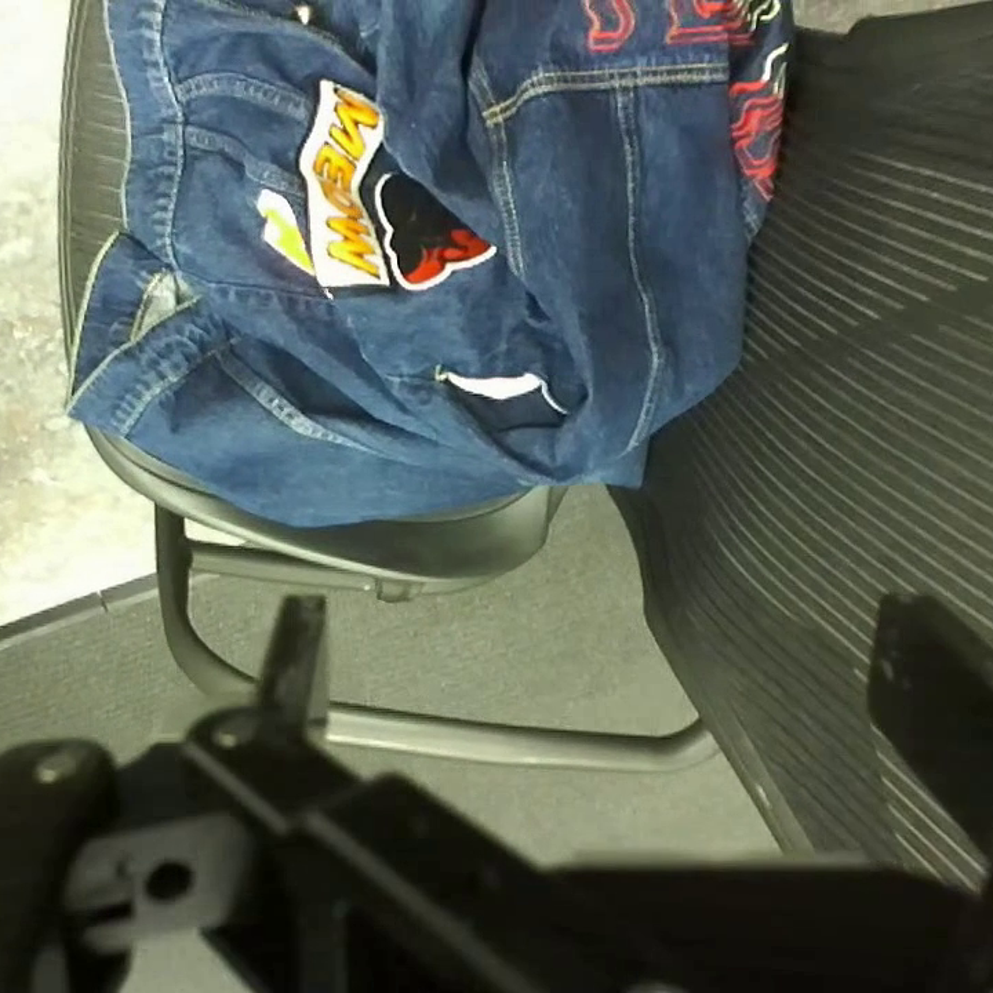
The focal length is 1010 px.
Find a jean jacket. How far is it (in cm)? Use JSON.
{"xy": [410, 324], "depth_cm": 60.9}
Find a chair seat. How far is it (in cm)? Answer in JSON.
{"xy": [417, 549], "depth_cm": 82.0}
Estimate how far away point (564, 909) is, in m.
0.08
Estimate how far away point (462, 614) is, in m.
1.41
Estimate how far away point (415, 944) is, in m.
0.08
